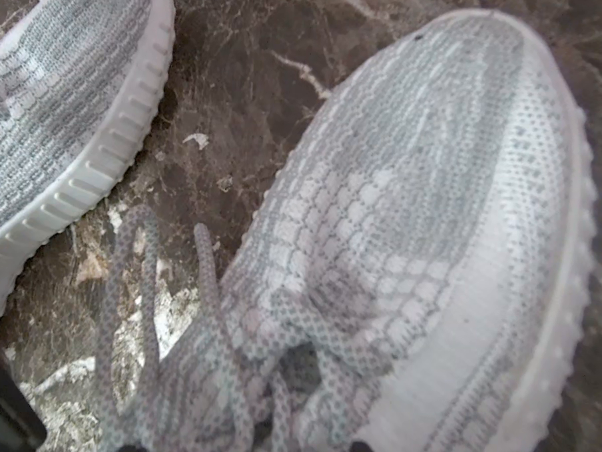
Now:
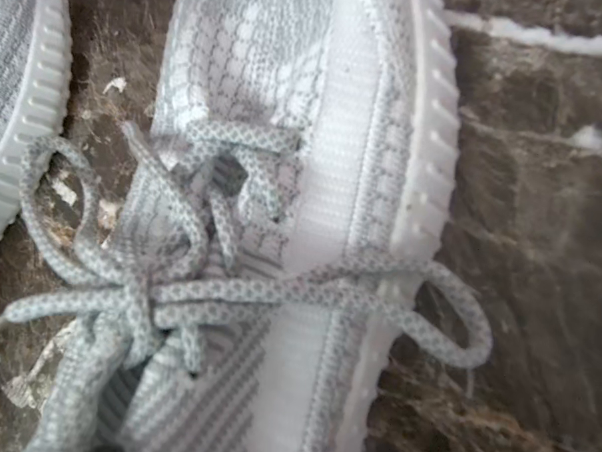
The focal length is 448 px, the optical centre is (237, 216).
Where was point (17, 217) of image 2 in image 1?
[66, 229]
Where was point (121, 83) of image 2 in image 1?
[203, 140]
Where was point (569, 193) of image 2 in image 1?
out of view
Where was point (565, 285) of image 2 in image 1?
out of view
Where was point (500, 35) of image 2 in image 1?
out of view
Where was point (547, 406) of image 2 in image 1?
out of view
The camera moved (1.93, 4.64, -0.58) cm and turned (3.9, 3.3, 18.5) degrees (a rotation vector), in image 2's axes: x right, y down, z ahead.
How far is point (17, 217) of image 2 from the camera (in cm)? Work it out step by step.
Same point in image 1: (66, 229)
Lens distortion: small
Corrected for the turn = (66, 229) rotated by (-3.9, -3.3, -18.5) degrees = (53, 319)
Disparity in y = 319 - 217 = 102 px
Pixels from centre = 319 - 216 = 103 px
Depth = (focal length * move down - pixels from centre * move ahead) / disparity = (448 * 4.64 - 103 * (-0.58)) / 102 = (2078.72 - (-59.74)) / 102 = 2138.46 / 102 = 21.0 cm
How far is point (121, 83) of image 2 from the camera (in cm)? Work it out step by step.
Same point in image 1: (203, 140)
Lens distortion: small, but non-square pixels can throw off triangulation
Estimated depth ~ 20.2 cm
